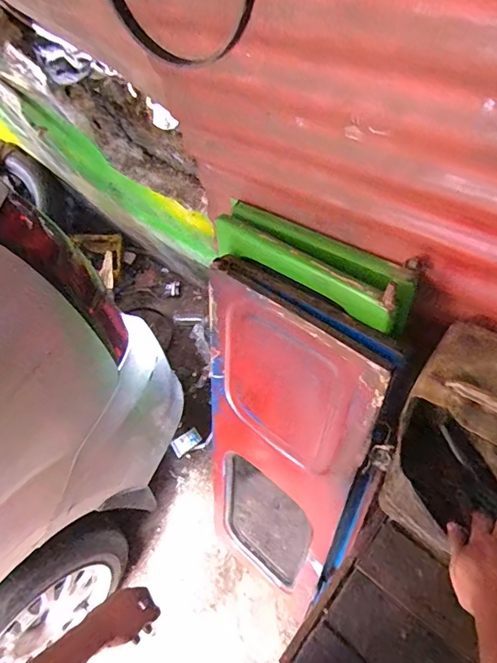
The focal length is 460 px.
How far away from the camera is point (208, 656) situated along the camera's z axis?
1334 mm

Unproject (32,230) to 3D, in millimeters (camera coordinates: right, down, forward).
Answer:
(-391, -183, 827)

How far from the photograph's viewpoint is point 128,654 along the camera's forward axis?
137.2cm

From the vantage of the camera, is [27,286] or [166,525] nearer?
[27,286]

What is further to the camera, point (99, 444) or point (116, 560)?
point (116, 560)

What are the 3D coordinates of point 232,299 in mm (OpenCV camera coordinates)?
(-27, -54, 771)

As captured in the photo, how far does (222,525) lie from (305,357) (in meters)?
0.784

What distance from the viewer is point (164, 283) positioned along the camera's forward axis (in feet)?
6.828

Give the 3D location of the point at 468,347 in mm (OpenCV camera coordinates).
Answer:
(309, 22, 641)

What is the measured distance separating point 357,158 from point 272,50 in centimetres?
16.6

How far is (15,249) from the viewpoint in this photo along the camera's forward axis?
0.833m

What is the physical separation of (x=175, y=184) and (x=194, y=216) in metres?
0.107

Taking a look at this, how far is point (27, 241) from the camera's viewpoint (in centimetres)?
83.4

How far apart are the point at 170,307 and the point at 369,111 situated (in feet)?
5.235

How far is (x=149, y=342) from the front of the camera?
118.1cm

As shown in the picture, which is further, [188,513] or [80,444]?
[188,513]

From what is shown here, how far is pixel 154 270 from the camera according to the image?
2.083m

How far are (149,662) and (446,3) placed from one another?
165.8cm

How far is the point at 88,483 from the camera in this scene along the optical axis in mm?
1097

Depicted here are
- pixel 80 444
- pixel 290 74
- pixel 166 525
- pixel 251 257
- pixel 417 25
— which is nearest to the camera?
pixel 417 25

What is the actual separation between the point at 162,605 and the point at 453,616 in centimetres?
103.2

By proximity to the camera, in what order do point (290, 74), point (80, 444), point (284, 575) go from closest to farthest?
point (290, 74) → point (80, 444) → point (284, 575)

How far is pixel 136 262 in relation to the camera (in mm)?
2096
